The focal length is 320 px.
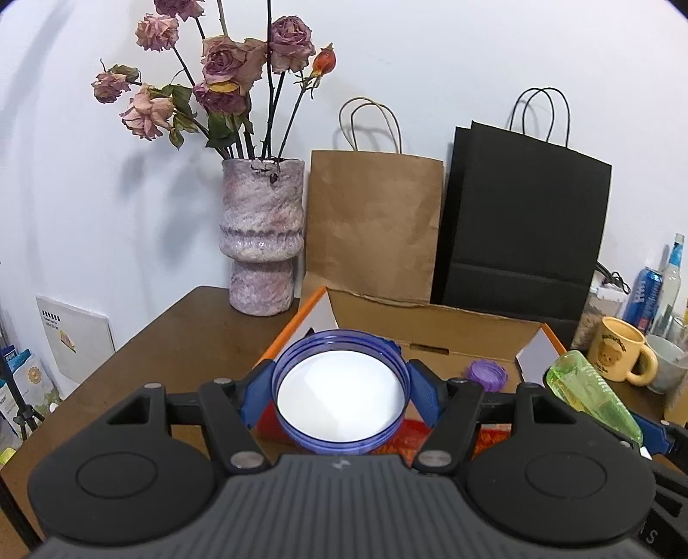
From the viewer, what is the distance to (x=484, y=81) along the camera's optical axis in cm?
42.4

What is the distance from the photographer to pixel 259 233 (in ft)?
1.432

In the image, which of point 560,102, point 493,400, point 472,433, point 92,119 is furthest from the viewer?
point 92,119

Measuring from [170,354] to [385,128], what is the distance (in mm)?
472

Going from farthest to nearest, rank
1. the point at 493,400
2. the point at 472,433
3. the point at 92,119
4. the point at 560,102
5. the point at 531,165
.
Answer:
the point at 92,119, the point at 560,102, the point at 531,165, the point at 493,400, the point at 472,433

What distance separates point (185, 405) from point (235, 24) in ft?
2.127

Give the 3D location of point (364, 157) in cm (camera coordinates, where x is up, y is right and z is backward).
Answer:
(19.6, 3.3, -45.6)

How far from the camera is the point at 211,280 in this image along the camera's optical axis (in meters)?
0.620

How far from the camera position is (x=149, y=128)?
310 mm

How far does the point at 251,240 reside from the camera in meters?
0.441

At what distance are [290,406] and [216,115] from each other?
0.425 m

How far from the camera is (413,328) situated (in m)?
0.448

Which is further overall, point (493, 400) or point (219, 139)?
point (219, 139)

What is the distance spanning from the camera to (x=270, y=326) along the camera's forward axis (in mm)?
476

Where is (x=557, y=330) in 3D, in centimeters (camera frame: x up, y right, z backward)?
(-7.1, 35.4, -44.1)

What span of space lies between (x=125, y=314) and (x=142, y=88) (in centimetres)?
59.3

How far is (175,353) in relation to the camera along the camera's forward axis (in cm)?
38.0

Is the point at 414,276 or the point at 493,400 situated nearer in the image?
the point at 493,400

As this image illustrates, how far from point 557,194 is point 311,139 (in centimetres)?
40.3

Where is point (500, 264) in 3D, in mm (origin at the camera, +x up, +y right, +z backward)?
(33, 229, -424)

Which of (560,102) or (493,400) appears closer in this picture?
(493,400)

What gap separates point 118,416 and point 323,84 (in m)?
0.547

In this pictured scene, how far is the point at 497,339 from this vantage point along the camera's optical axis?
16.65 inches
